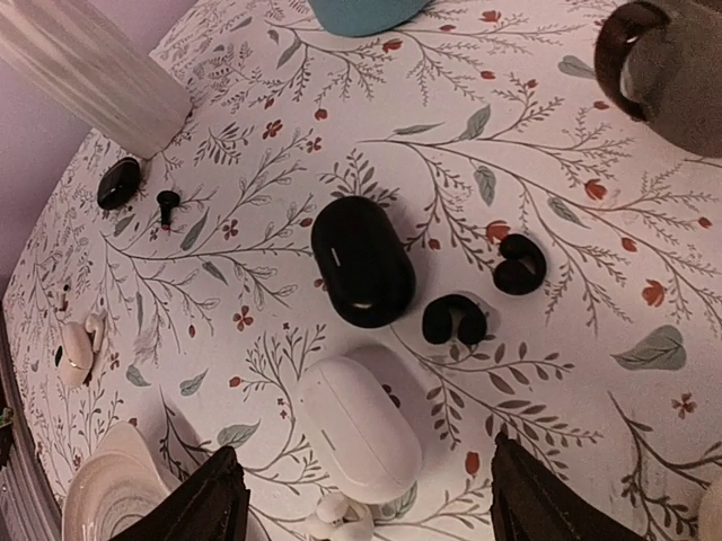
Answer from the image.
What's the distance from my viewpoint to point (231, 393)?
Answer: around 19.4cm
Verify: point (573, 472) has smaller depth from the camera than point (336, 105). True or false?
Answer: true
For point (131, 142) and point (64, 96), whose distance to the camera is larger?
Answer: point (131, 142)
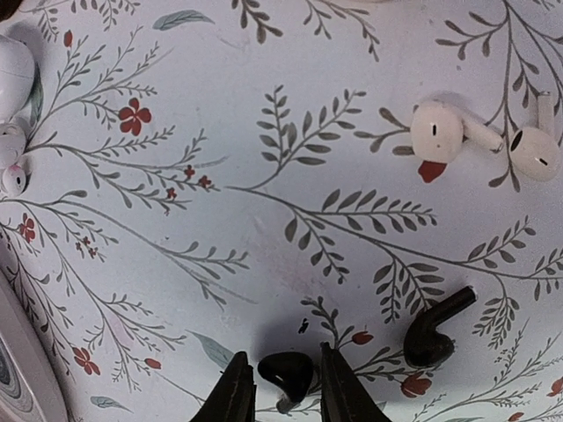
What's the distance from my viewpoint to point (282, 220)?
Answer: around 9.1cm
Verify: point (436, 300) has smaller depth from the camera than point (34, 235). True or false?
Answer: true
For point (130, 185) and point (238, 379), whose distance to the camera is larger?
Answer: point (130, 185)
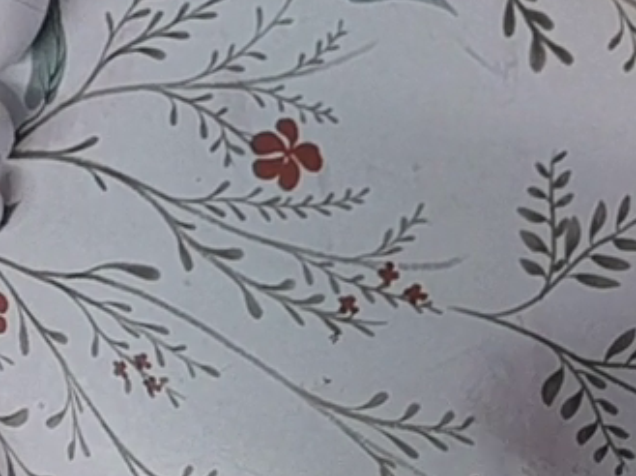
What's the distance from my viewpoint to point (607, 105)?
Answer: around 11.3cm
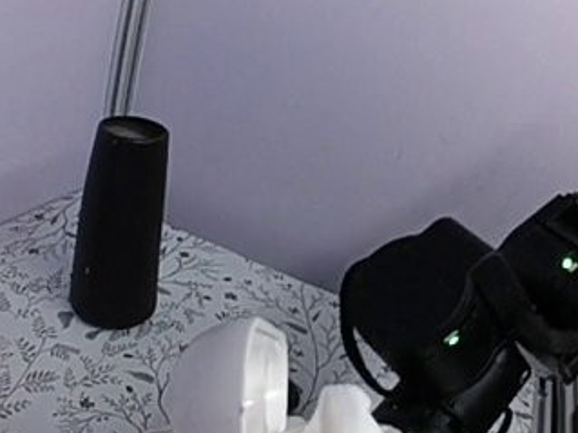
What's the distance from my viewpoint to point (330, 296)?
Answer: around 81.1cm
